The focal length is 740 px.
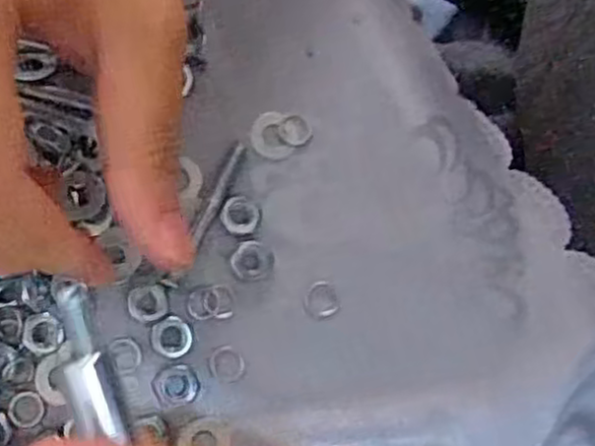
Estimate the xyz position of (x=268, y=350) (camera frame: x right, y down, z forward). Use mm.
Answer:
(-10, 41, 242)

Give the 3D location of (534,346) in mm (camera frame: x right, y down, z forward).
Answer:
(78, 41, 256)

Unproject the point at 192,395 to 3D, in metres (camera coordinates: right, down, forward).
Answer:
(-0.034, 0.055, 0.235)

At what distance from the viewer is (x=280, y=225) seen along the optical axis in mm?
250

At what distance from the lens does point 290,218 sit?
25.2cm

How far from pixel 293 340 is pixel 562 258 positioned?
0.100 meters

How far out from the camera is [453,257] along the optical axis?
0.848ft

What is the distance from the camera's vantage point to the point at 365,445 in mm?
239

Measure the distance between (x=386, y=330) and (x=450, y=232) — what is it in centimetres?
4.1

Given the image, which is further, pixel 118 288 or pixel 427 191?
pixel 427 191

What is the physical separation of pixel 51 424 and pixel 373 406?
0.338 ft

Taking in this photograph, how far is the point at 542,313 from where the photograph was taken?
260 mm

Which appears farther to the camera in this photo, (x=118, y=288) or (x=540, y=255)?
(x=540, y=255)

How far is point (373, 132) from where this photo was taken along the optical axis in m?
0.262

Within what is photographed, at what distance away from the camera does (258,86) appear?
0.258 metres

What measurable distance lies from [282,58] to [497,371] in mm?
128

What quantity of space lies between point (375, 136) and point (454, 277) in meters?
0.055

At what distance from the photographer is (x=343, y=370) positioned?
24.3 cm

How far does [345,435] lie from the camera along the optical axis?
24.0 cm

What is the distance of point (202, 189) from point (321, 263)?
4.7 cm
